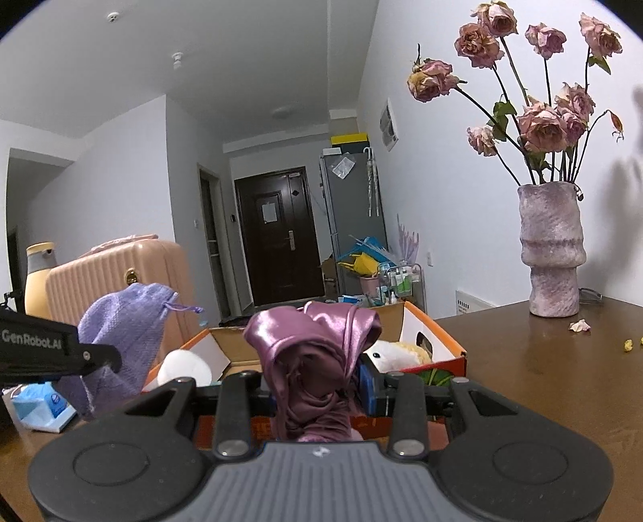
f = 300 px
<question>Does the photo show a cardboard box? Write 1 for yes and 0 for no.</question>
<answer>1</answer>
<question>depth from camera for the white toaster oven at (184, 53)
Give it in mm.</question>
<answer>not in this picture</answer>
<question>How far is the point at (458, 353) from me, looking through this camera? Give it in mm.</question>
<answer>242</answer>
